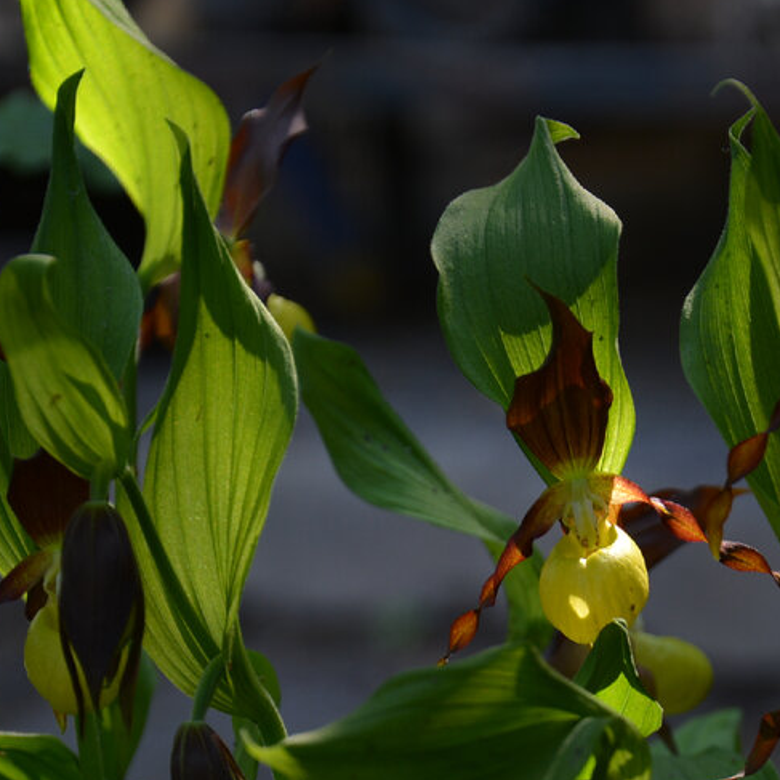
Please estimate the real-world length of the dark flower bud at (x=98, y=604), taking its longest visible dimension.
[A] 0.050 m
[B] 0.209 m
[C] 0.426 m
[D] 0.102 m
A
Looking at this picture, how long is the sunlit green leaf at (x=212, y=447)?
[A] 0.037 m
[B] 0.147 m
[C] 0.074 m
B
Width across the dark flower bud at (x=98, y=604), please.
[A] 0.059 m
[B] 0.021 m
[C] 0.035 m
B
